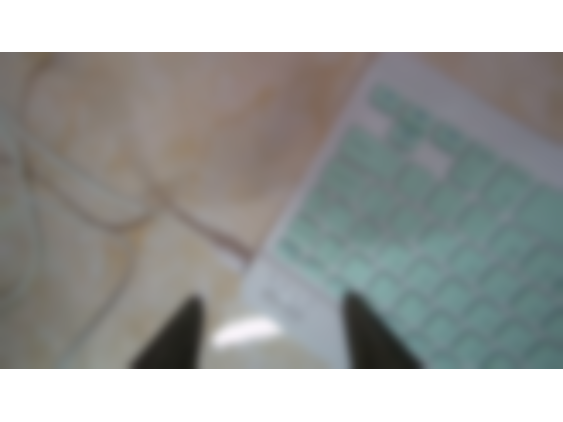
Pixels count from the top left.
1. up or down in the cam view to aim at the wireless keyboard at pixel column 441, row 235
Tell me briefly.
Should be up.
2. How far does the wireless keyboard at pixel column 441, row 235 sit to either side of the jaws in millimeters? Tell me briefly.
Should be 87 mm to the right.
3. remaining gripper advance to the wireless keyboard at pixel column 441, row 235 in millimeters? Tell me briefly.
It's 29 mm.
